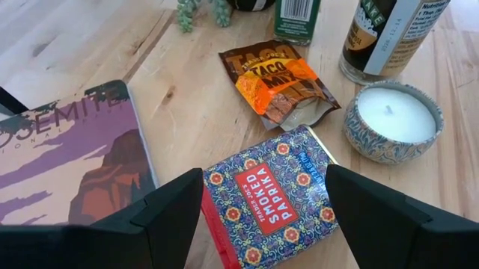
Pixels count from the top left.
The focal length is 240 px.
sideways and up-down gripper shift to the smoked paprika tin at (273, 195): 0.008 m to the right / 0.021 m down
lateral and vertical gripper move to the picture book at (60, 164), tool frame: 0.154 m to the left / 0.031 m down
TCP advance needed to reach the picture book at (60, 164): 0.075 m
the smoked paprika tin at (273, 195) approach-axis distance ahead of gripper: 0.018 m
